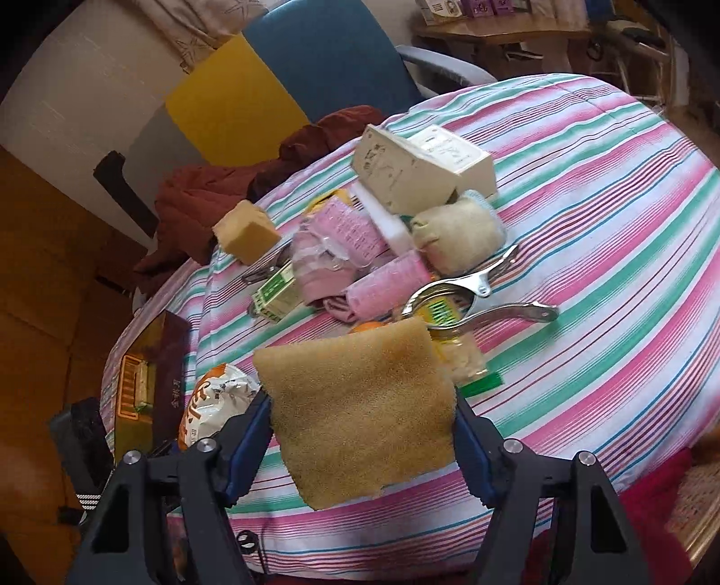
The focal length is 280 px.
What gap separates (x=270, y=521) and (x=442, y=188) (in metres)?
0.352

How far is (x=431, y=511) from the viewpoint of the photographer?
163 mm

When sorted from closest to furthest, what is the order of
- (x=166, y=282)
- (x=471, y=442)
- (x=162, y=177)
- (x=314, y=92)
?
(x=471, y=442), (x=166, y=282), (x=314, y=92), (x=162, y=177)

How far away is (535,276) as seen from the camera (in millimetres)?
197

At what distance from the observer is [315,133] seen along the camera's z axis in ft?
1.399

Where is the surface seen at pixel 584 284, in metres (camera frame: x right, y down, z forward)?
(0.188, -0.025, 0.173)

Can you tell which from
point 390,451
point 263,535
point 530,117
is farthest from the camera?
point 530,117

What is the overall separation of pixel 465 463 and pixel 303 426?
65 millimetres

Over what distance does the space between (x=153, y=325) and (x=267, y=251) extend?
0.258 m

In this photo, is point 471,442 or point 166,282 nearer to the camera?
point 471,442

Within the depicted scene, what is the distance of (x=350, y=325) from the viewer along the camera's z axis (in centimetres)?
26.0

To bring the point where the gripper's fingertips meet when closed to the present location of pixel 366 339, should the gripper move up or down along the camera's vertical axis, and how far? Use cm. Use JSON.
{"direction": "up", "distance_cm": 2.7}

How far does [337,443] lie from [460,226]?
0.585 feet

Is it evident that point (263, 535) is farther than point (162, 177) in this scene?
No

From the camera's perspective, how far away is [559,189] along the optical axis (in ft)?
0.691

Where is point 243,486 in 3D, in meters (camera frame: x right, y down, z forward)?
(-0.038, 0.057, 0.074)

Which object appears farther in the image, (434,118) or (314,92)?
(314,92)

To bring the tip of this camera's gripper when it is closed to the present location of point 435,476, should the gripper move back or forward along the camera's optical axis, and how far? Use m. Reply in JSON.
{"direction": "forward", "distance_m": 0.045}

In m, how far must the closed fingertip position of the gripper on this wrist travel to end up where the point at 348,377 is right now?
0.023

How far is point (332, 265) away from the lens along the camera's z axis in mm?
240

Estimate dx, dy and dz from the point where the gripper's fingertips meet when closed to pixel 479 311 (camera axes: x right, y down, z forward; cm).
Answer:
(8.8, -3.9, 6.1)

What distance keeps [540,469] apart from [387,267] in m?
0.175

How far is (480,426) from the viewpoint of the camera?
87 millimetres

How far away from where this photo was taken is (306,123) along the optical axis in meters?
0.745

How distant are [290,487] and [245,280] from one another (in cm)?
26.2

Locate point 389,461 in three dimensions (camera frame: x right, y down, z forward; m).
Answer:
(0.013, 0.060, 0.103)

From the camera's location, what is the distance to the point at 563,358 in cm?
16.2
